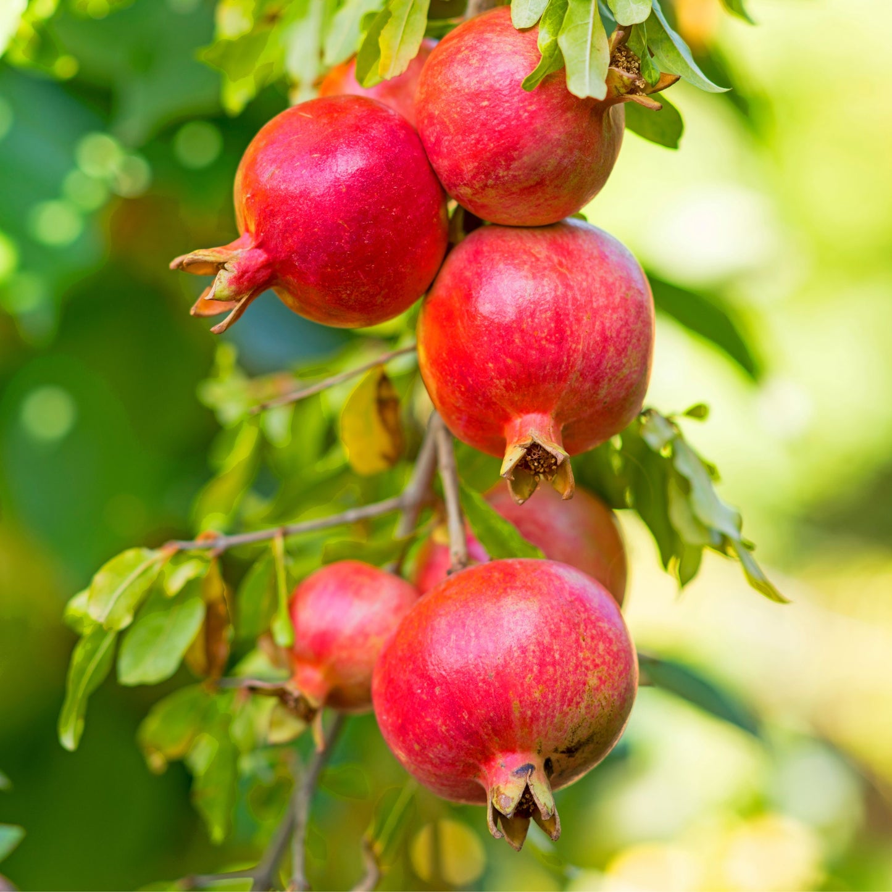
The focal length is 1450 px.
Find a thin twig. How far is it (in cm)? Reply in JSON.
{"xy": [331, 381], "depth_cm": 53.8}
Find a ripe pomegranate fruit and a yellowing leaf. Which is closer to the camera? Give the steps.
Ripe pomegranate fruit: pixel (506, 687), depth ≈ 41.9 cm
Yellowing leaf: pixel (372, 425), depth ≈ 55.8 cm
Compare the depths: 41.9 < 55.8
Closer: ripe pomegranate fruit
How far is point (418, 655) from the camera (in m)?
0.434
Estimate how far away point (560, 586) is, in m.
0.434
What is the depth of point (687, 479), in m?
0.505
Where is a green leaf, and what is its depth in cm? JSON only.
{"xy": [84, 681], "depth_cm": 51.5}
